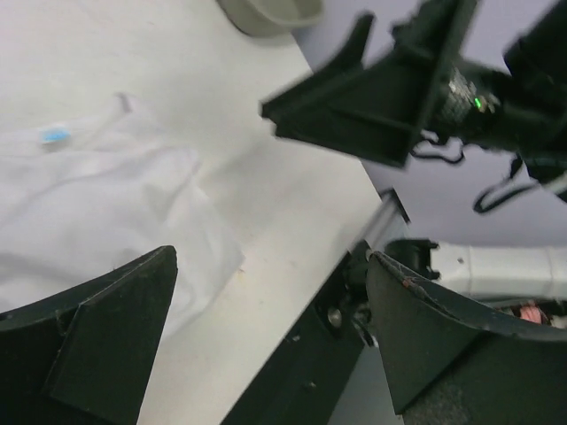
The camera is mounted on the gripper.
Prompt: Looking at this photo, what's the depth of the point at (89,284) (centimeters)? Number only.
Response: 10.0

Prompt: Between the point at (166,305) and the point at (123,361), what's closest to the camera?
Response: point at (123,361)

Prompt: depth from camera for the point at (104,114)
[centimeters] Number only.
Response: 37.1

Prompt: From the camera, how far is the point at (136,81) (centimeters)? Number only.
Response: 41.2

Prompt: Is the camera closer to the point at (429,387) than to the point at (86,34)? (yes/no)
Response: yes

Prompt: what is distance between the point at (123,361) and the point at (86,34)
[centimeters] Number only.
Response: 41.0

